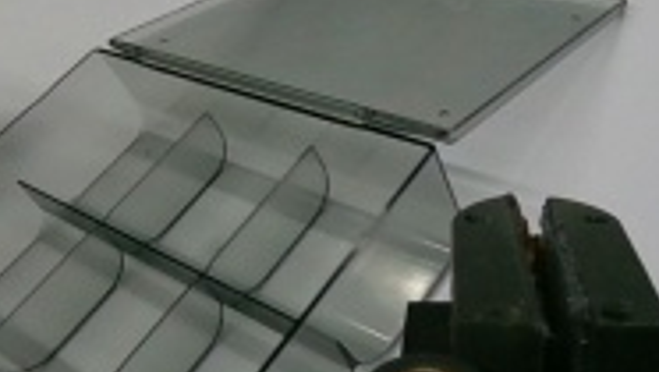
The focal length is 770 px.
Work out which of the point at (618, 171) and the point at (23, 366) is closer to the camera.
Going with the point at (618, 171).
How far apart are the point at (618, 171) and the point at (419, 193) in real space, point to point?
Around 74 mm.
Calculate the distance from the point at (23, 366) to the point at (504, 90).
I get 193 mm.
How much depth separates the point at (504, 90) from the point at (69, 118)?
Depth difference is 91 mm.
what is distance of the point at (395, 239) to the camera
223 mm.
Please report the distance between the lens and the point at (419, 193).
Depth: 226 mm.
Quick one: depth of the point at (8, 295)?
It's 329 mm away.
